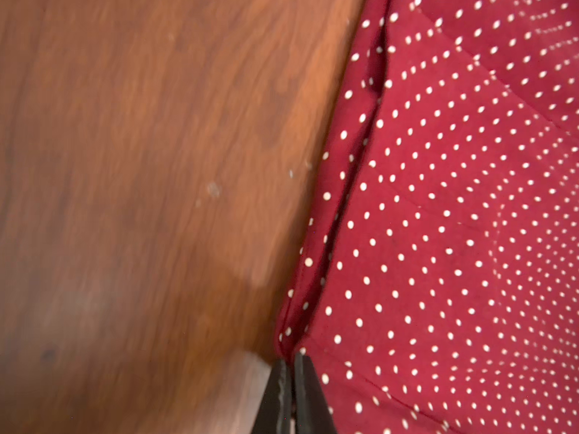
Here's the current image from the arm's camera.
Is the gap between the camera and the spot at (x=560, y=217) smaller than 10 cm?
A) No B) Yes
A) No
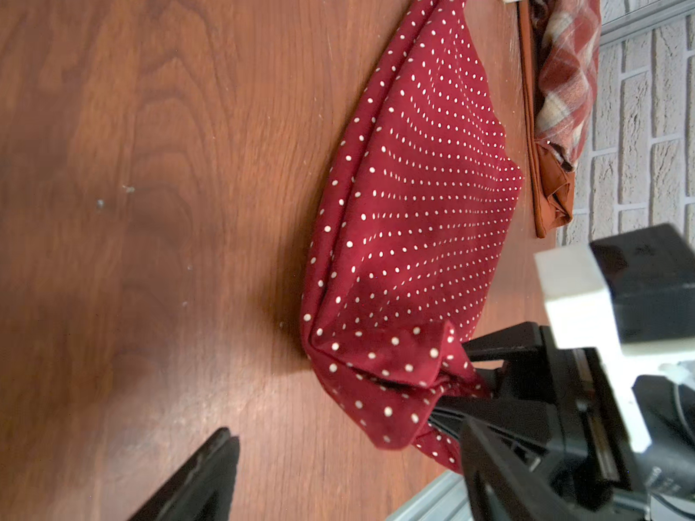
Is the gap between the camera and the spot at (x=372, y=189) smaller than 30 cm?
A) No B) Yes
B) Yes
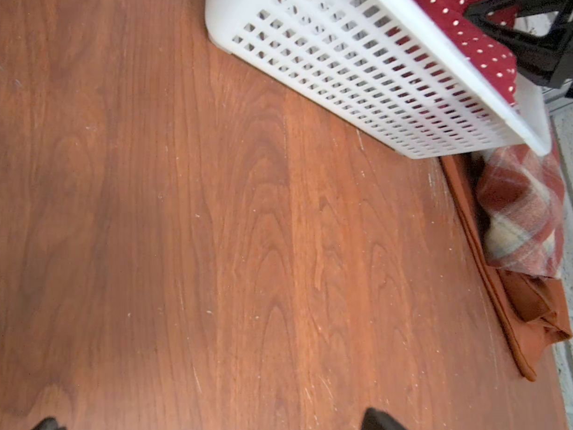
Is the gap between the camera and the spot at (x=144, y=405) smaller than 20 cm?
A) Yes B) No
A) Yes
